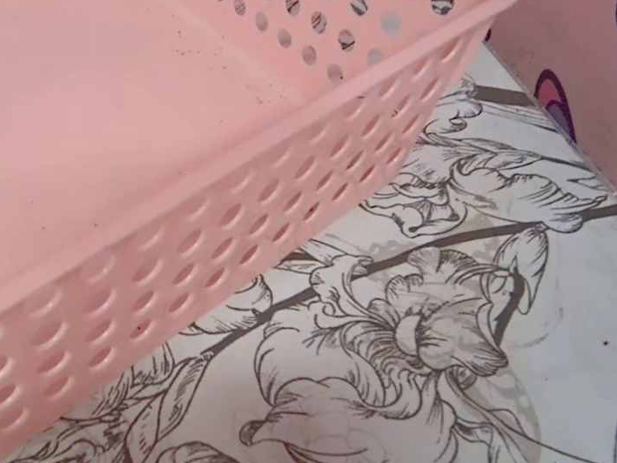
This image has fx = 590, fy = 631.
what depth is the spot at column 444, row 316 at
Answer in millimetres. about 228 millimetres
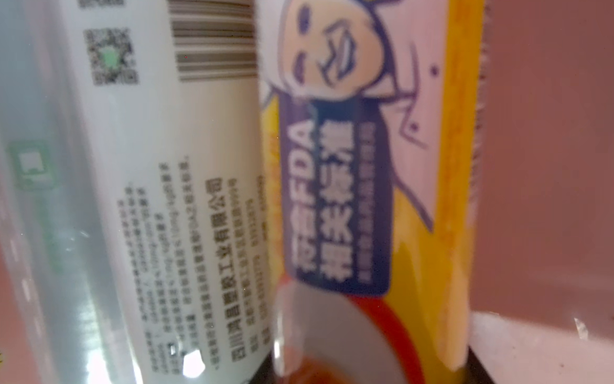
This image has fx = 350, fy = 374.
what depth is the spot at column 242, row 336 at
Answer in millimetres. about 94 millimetres
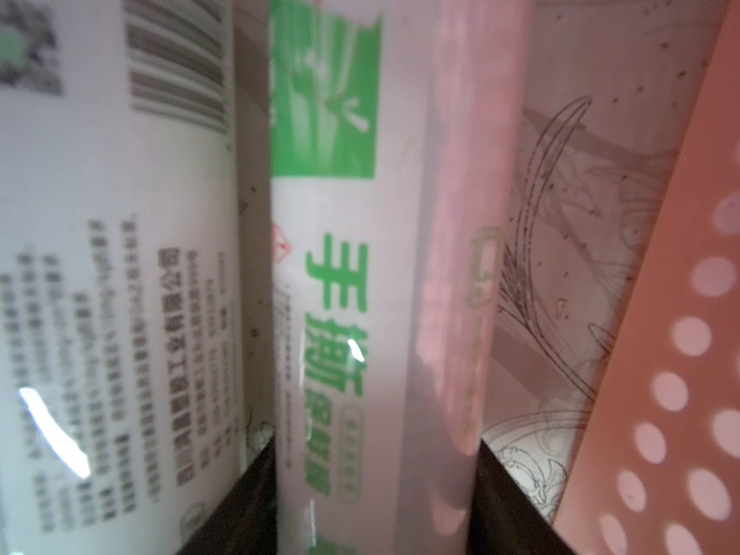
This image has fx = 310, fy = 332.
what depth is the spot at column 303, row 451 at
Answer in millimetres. about 62 millimetres
